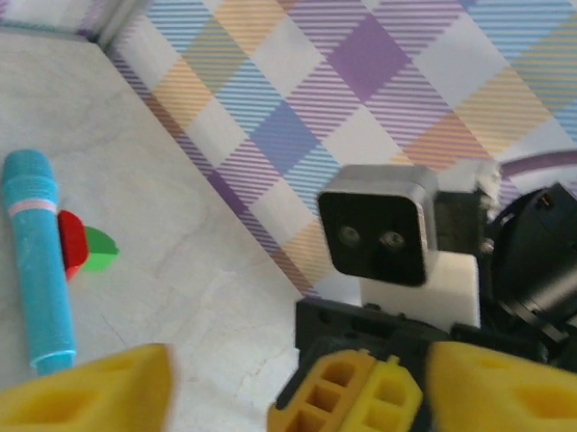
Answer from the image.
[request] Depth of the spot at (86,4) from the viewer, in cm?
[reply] 62.7
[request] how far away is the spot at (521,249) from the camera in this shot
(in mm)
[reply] 201
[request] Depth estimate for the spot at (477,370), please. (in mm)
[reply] 74
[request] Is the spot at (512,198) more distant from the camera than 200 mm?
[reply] Yep
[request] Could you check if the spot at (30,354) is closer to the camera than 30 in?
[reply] Yep
